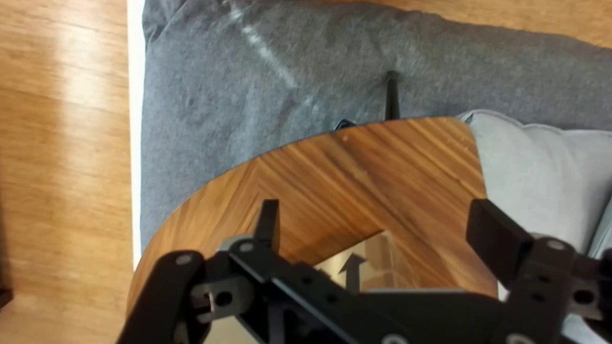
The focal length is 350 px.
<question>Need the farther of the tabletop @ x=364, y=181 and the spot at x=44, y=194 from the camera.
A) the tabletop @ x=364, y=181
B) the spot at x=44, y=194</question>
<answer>B</answer>
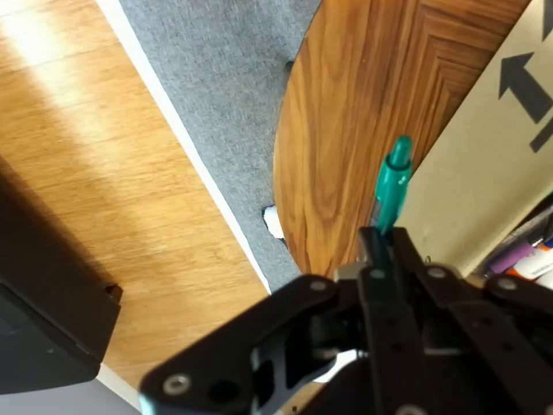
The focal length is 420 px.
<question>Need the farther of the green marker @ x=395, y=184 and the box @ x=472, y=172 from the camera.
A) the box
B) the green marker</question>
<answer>A</answer>
